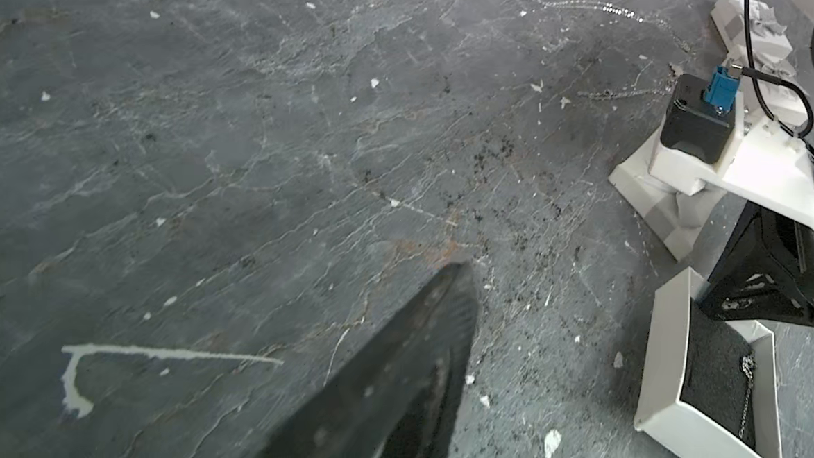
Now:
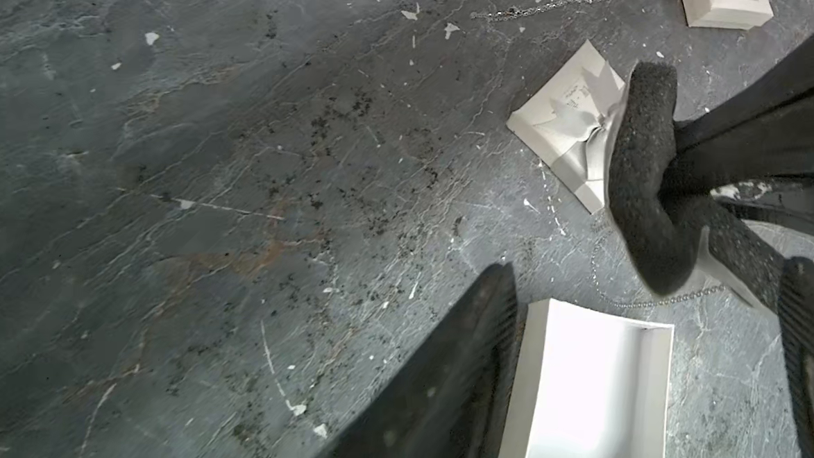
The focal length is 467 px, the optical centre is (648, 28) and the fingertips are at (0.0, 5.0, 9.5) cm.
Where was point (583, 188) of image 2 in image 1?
[674, 235]
